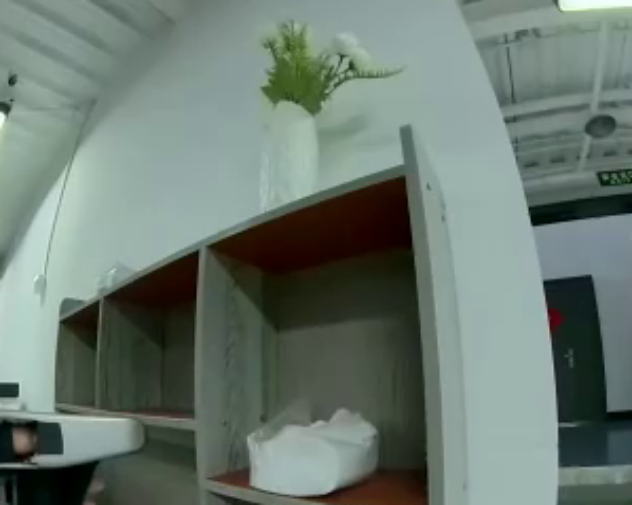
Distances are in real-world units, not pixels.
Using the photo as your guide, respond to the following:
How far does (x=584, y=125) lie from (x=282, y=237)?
2225 mm

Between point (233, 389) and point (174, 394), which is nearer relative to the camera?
point (233, 389)

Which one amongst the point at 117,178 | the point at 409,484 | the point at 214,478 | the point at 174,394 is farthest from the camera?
the point at 117,178

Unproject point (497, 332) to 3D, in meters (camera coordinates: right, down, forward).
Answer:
(0.185, 0.073, 0.287)

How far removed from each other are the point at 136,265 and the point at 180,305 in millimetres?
257

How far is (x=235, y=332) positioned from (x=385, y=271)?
0.196 m

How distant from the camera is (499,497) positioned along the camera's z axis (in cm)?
21.9

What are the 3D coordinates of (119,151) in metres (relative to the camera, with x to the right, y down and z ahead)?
(-0.703, -0.397, 1.125)

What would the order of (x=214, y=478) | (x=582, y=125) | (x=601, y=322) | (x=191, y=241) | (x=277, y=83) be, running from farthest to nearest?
(x=601, y=322) > (x=582, y=125) > (x=191, y=241) > (x=277, y=83) > (x=214, y=478)

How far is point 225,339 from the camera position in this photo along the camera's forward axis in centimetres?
36.2

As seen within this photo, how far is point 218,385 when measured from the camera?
1.087 ft

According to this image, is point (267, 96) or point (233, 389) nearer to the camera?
point (233, 389)

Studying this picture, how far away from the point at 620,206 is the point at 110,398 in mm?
3671

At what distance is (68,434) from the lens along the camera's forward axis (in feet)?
0.466

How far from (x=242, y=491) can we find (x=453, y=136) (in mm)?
473

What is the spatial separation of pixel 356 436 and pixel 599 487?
2.842 meters

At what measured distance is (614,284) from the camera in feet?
8.426

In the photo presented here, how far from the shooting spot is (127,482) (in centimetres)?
55.2

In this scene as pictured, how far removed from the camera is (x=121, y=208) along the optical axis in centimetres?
92.4

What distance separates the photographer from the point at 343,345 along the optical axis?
377 mm

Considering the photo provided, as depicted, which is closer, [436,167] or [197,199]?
[436,167]

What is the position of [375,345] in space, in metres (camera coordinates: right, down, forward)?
(0.068, 0.105, 0.354)

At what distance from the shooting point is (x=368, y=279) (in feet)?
1.273
